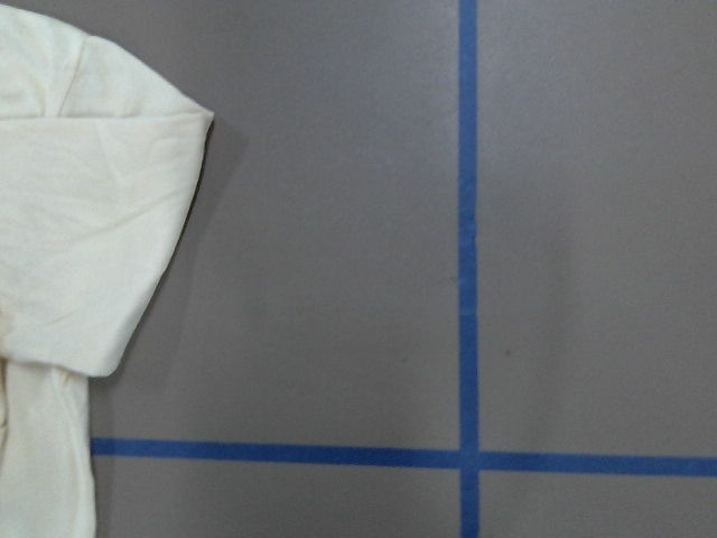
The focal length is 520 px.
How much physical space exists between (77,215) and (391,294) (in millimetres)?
185

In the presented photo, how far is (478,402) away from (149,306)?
0.619ft

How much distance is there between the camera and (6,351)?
28.4 centimetres

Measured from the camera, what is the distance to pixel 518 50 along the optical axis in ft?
0.93

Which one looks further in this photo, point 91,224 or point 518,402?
point 91,224

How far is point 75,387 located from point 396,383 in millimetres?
180

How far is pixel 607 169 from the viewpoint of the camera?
0.901ft

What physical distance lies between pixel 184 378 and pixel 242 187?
0.11 m

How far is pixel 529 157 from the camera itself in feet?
0.92

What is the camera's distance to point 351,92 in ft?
0.96

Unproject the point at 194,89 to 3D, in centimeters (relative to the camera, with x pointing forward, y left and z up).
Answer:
(30.1, 9.6, 10.4)

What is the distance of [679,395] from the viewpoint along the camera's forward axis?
0.26 m

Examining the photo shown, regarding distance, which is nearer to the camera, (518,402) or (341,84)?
(518,402)

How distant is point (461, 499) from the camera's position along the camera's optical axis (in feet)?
0.89

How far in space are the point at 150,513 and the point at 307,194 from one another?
19.6 centimetres

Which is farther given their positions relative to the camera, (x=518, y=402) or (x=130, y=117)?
(x=130, y=117)

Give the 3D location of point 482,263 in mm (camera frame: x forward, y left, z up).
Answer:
(278, -66, 2)

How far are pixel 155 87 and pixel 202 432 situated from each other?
19.7cm

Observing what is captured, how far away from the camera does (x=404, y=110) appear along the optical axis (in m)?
0.29

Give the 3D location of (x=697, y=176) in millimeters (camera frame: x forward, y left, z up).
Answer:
(269, -176, 47)

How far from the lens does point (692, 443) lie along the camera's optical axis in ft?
0.85
